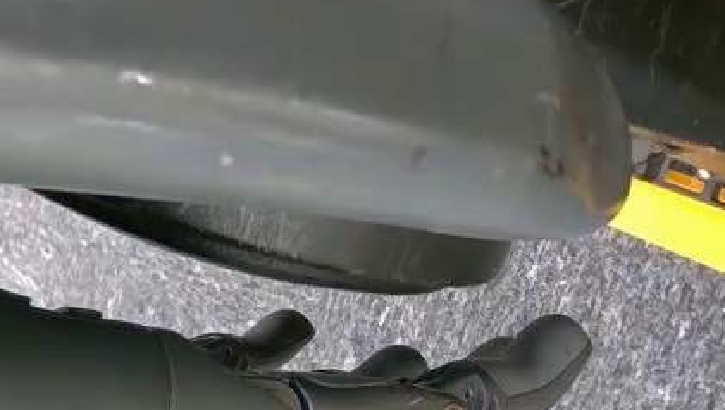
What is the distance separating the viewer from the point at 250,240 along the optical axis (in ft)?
0.345

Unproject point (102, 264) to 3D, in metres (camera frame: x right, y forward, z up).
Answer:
(-0.279, 0.804, -0.065)

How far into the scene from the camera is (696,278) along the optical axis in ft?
1.676

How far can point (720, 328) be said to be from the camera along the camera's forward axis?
497 mm

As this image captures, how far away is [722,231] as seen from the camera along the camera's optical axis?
49.9 cm

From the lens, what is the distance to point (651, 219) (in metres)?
0.529

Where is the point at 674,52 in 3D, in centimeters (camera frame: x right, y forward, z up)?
(4.7, 11.1, 2.3)

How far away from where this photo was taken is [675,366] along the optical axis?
512 mm

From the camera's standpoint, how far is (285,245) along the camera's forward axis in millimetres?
106

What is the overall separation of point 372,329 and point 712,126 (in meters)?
0.558

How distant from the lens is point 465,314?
61.4 centimetres

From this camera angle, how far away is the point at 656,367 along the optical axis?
0.520m

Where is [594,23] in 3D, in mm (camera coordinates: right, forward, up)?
(33, 105, 25)
